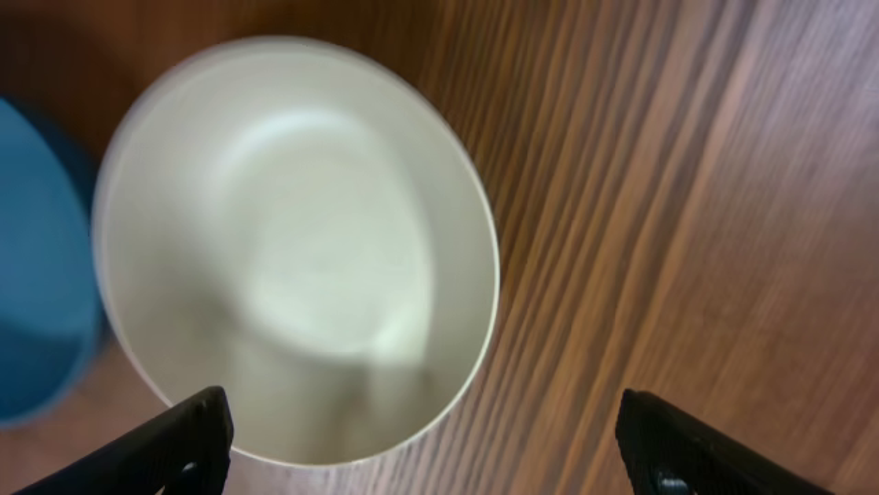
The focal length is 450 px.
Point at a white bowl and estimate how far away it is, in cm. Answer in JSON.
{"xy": [297, 242], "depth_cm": 25.4}
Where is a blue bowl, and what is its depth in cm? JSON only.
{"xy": [50, 300], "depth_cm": 29.1}
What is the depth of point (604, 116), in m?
0.215
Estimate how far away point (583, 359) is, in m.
0.237
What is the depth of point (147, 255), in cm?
23.4
